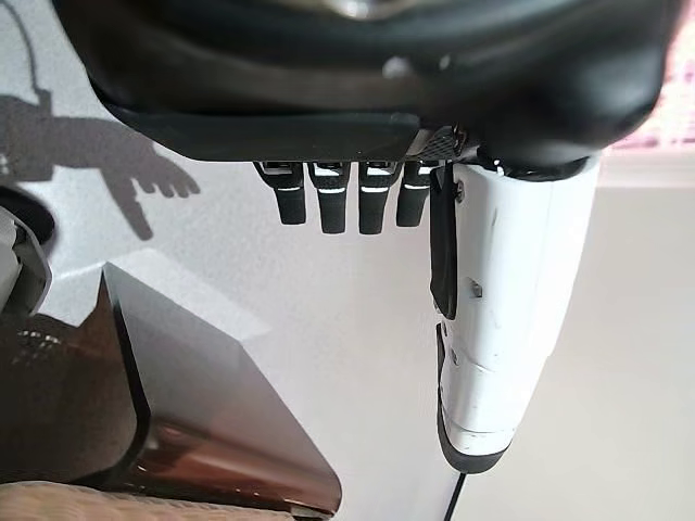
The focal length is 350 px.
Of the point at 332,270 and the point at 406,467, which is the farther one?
the point at 406,467

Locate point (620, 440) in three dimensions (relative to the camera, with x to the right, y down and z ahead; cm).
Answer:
(89.0, 63.0, 117.7)

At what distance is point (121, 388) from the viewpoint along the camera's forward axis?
0.300 meters

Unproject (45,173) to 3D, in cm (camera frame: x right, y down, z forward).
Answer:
(-39.6, -10.2, 44.7)

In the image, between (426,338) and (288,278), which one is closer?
(288,278)

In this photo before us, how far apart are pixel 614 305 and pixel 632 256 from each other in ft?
0.659

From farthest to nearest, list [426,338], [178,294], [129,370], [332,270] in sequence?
1. [426,338]
2. [332,270]
3. [178,294]
4. [129,370]

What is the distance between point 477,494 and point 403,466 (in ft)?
1.589

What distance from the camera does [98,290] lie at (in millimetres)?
509

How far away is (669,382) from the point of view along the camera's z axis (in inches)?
45.25

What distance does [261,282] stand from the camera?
68.6 centimetres

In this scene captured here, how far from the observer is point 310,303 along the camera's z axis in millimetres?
778

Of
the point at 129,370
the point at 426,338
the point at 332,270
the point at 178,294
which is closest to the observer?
the point at 129,370

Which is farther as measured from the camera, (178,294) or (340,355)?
(340,355)

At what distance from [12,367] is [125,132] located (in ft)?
1.128

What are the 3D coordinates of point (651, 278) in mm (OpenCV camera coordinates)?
(1068, 91, 1271)

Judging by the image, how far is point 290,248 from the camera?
2.353 feet

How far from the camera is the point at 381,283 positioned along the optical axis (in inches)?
36.50

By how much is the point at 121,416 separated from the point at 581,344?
150.0 centimetres

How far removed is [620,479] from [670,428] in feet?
0.756

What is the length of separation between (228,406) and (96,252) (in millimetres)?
309

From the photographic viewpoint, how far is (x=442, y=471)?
136.4 cm

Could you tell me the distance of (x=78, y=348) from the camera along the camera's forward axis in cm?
50.3
